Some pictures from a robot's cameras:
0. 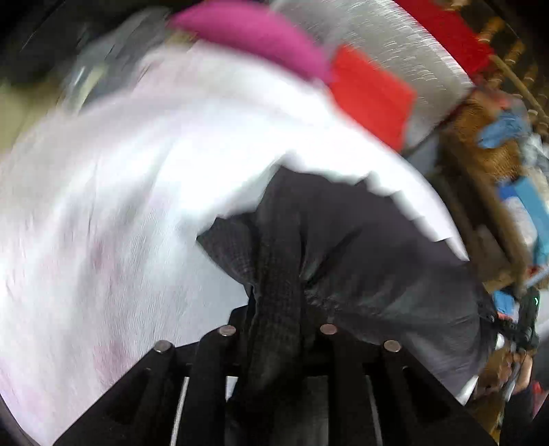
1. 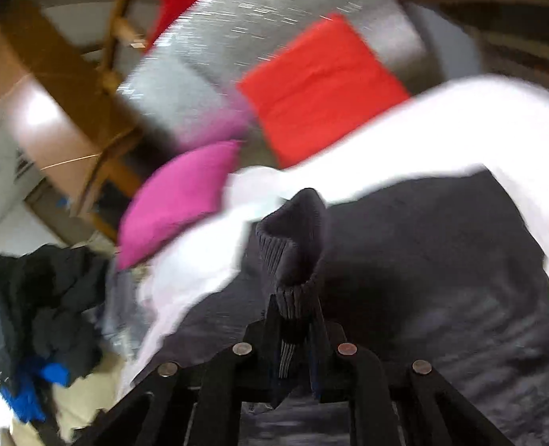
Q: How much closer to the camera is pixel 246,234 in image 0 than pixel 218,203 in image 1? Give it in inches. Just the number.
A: 16.0
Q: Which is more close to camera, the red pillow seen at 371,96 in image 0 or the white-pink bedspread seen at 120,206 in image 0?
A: white-pink bedspread
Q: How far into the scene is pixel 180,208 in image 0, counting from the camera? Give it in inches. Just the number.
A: 6.2
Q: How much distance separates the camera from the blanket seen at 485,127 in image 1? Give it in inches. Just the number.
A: 9.7
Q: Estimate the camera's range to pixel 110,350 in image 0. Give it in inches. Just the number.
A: 3.4
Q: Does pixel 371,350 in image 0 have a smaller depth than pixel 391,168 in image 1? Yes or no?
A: Yes.
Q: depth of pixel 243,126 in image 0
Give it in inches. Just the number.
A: 10.7
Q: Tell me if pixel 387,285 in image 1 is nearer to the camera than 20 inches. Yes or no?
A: Yes.
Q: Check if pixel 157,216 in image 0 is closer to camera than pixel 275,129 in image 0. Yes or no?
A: Yes.
